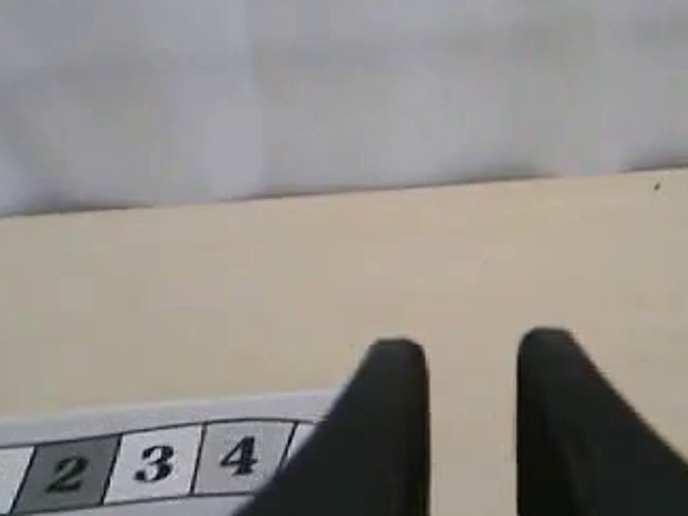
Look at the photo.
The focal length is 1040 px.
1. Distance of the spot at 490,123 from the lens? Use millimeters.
Roughly 711 millimeters
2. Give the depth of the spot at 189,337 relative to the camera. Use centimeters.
Roughly 65.2 centimeters
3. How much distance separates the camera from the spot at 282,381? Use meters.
Roughly 0.607 meters
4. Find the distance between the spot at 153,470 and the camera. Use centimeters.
Roughly 57.0 centimeters
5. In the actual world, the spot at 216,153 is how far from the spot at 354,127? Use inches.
Roughly 4.0 inches
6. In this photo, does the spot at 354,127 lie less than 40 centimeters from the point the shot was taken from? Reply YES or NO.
NO
